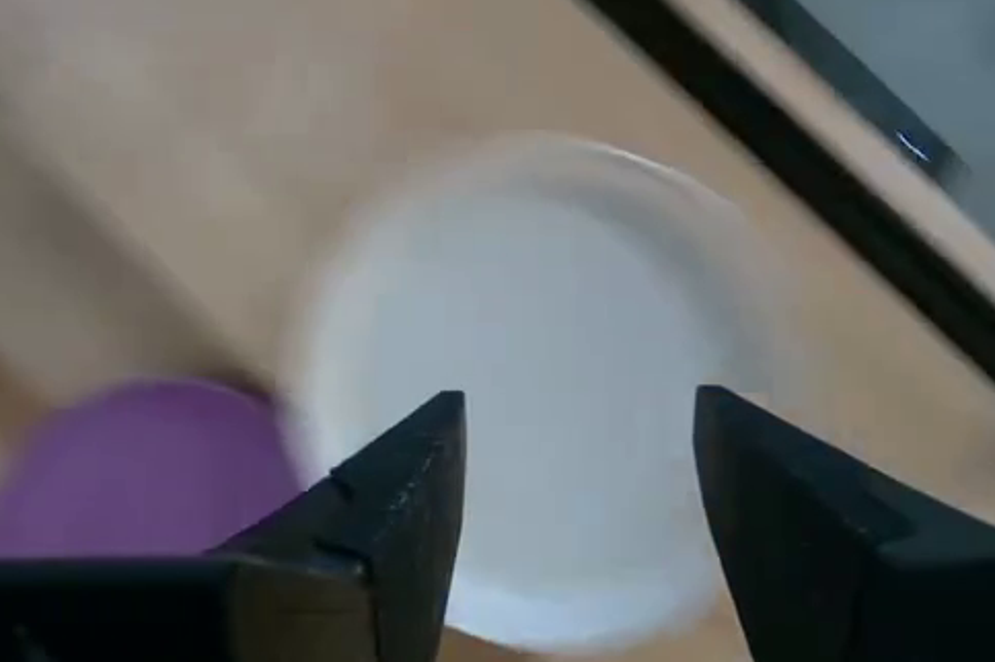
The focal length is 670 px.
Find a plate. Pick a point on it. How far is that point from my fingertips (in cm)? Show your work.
Where the fingertips would meet: pixel (583, 417), depth ≈ 10.9 cm
Plate: pixel (537, 344), depth ≈ 26.1 cm
Ahead = object depth - fingertip depth = 26.1 - 10.9 = 15.2 cm
Right of the fingertips ≈ -0.3 cm
Down from the fingertips ≈ -0.3 cm
Straight-line distance = √(ahead² + right² + down²) = √(15.2² + (-0.3)² + (-0.3)²) = 15.2 cm
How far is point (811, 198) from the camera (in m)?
0.274
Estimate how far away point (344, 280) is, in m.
0.267
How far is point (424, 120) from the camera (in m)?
0.263
